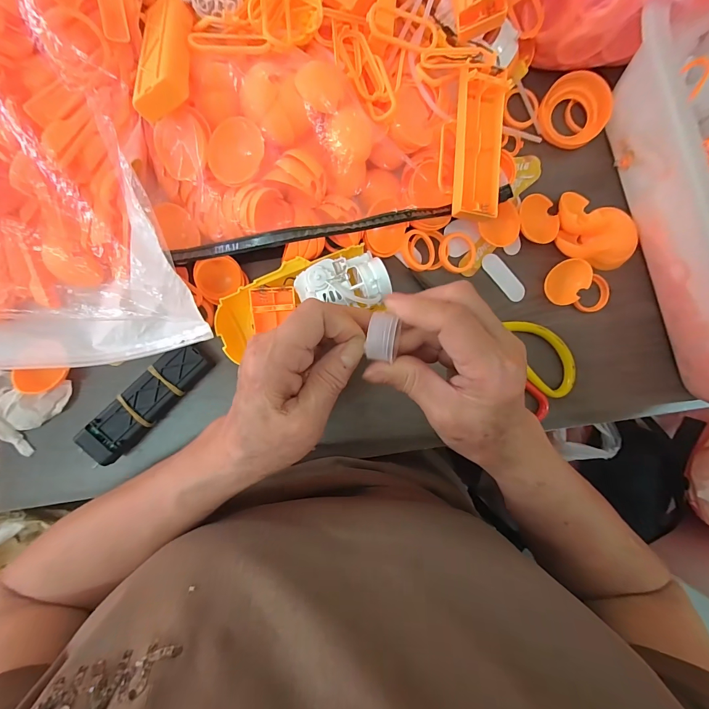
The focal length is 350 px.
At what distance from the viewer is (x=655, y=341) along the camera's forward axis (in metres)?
0.331

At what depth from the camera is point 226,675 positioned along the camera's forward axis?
142mm

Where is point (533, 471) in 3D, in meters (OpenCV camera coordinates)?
(0.110, 0.072, 0.210)

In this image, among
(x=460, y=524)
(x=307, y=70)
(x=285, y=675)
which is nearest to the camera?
(x=285, y=675)

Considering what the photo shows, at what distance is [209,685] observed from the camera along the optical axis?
0.139 meters

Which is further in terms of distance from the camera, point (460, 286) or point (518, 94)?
point (518, 94)

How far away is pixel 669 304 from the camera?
1.023ft

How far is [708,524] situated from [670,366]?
0.344 metres

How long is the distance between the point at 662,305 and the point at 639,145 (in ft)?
0.464

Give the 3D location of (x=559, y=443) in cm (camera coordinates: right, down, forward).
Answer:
(27.1, 11.8, 45.5)

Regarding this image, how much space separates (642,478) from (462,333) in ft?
1.736

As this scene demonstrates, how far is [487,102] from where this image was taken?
0.871ft

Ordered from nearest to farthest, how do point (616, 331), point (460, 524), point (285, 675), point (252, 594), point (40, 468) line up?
point (285, 675) < point (252, 594) < point (460, 524) < point (40, 468) < point (616, 331)

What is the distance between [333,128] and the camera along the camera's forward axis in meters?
0.240

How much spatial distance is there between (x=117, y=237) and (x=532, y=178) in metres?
0.353

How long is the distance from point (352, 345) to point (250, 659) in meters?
0.150

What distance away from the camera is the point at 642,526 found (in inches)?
19.95

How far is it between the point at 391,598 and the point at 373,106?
310 mm

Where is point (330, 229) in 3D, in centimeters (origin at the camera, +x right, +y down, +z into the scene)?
(-1.7, -9.0, 25.0)

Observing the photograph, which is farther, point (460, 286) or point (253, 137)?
point (253, 137)

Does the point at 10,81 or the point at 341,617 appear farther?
the point at 10,81

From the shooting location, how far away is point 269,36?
23.3cm

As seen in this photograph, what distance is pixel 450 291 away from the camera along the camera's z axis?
18.5 centimetres
